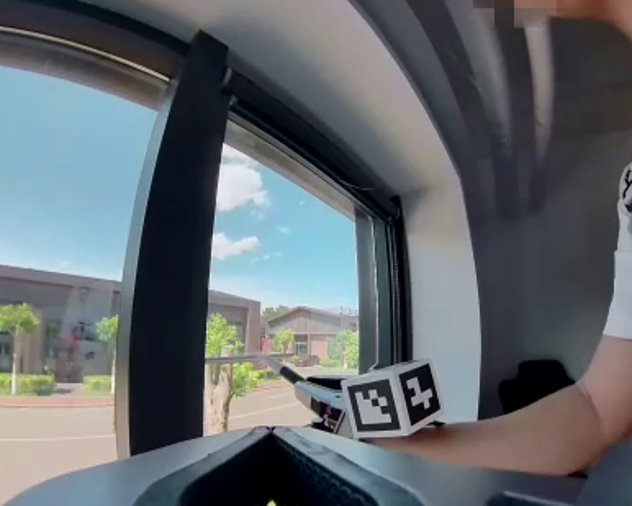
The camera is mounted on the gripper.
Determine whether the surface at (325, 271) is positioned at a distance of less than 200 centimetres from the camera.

Yes.

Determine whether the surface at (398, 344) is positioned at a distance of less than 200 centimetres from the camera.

Yes.

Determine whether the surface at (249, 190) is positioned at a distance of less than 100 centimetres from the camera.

Yes.

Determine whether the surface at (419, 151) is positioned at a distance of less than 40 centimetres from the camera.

No.

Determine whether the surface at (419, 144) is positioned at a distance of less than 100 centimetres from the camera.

Yes.

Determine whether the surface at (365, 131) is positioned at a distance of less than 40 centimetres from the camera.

No.

